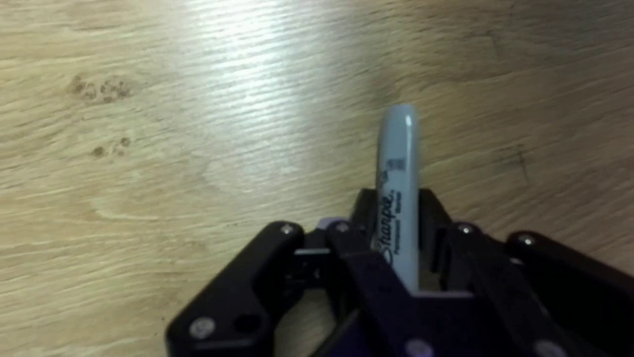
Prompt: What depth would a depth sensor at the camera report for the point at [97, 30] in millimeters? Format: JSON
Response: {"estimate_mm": 166}

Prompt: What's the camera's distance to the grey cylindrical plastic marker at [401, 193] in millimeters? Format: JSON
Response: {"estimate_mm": 154}

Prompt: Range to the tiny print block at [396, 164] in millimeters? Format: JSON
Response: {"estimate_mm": 156}

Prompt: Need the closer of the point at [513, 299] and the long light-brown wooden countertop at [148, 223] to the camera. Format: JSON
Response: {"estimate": "point at [513, 299]"}

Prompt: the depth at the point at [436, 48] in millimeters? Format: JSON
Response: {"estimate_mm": 183}

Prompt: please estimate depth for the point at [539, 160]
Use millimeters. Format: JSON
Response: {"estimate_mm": 185}

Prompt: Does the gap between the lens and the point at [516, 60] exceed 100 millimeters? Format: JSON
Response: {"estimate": true}

